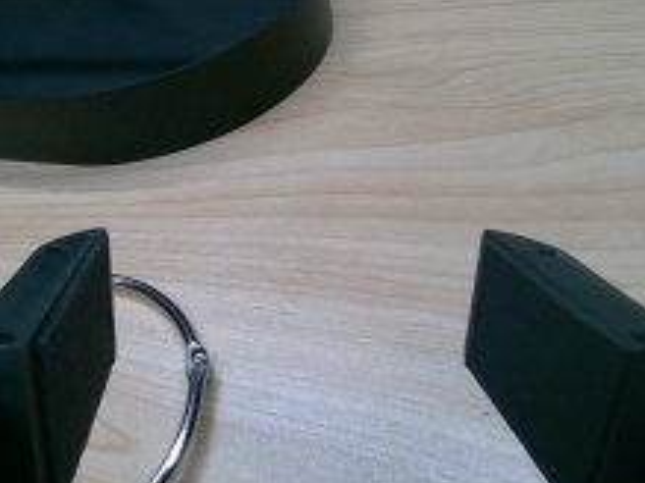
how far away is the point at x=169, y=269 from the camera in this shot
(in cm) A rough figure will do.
The depth at the point at x=169, y=269 is 18 centimetres.
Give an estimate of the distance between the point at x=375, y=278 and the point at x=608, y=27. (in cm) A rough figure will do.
Measured in 3D, the distance from the point at x=375, y=278 to the point at x=608, y=27 is 14 centimetres.
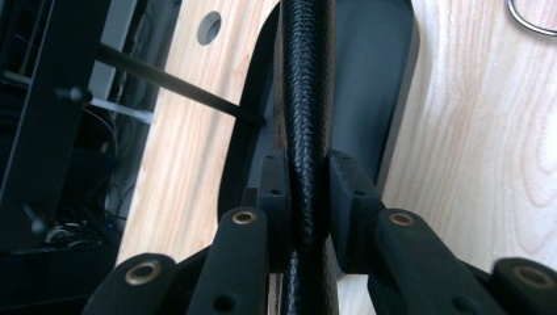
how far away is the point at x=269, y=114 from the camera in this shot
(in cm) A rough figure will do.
The depth at the point at x=269, y=114 is 31 centimetres.
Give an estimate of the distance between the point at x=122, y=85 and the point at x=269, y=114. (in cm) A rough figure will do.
Measured in 3D, the distance from the point at x=122, y=85 to the point at x=269, y=114 is 144 centimetres.
